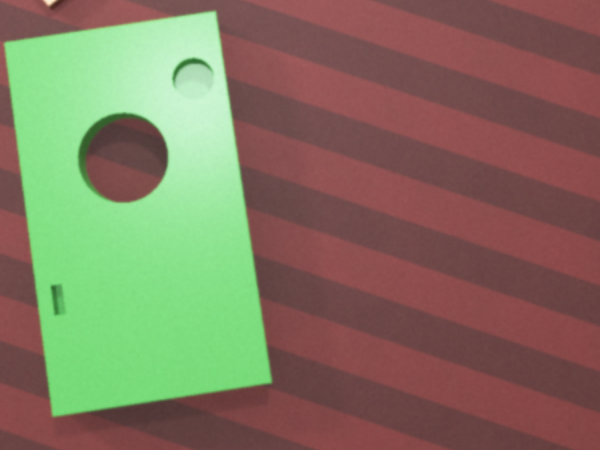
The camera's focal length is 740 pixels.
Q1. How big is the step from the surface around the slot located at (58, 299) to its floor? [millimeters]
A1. 10 millimeters

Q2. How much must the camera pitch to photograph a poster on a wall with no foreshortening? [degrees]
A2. 86°

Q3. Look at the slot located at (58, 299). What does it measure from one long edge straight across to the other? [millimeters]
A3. 6 millimeters

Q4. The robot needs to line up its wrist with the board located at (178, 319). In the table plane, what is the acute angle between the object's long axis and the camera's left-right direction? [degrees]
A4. 81°

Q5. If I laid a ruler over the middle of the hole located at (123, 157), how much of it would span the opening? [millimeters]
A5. 51 millimeters

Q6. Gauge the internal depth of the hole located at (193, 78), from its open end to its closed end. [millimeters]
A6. 15 millimeters

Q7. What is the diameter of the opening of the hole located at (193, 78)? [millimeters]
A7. 24 millimeters

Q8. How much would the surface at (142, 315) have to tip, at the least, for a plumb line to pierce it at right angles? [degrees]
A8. 0°

